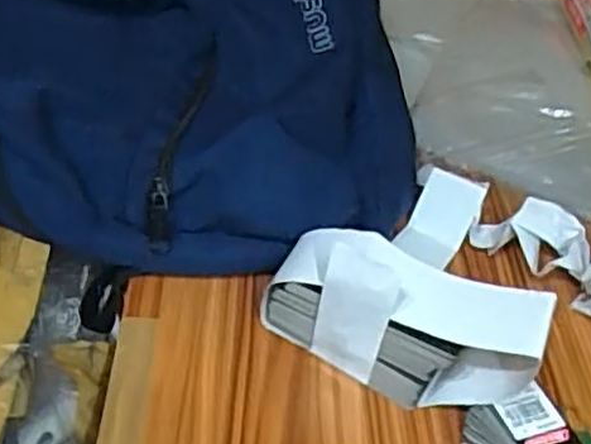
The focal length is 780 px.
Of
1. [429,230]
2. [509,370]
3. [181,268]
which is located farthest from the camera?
[429,230]

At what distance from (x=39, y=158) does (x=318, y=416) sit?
0.869ft

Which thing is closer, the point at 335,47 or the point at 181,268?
the point at 181,268

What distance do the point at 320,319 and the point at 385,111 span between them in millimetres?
203

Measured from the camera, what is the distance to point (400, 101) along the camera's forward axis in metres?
0.643

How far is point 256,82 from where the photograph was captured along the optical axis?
0.638 m

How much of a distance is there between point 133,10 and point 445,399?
430 mm

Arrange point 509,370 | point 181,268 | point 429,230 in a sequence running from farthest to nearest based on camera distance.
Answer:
1. point 429,230
2. point 181,268
3. point 509,370

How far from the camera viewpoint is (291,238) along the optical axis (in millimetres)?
554

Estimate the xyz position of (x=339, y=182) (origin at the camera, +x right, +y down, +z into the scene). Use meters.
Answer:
(0.031, -0.029, 0.580)

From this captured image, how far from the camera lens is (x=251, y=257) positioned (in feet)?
1.828

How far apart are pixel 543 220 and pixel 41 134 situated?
37.5 centimetres

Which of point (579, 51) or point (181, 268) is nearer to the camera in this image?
point (181, 268)

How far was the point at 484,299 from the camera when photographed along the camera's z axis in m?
0.482

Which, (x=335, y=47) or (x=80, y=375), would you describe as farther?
(x=335, y=47)

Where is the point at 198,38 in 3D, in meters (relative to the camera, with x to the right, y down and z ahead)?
(-0.086, -0.162, 0.681)

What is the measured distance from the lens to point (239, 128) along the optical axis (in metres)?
0.542

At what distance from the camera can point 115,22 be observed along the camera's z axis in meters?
0.679

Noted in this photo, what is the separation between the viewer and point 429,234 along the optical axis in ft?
2.037

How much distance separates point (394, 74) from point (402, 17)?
26.8 centimetres

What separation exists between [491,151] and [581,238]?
9.4cm

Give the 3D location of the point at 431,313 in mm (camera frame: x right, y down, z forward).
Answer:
(78, 53, 480)

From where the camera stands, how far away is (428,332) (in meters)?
0.473
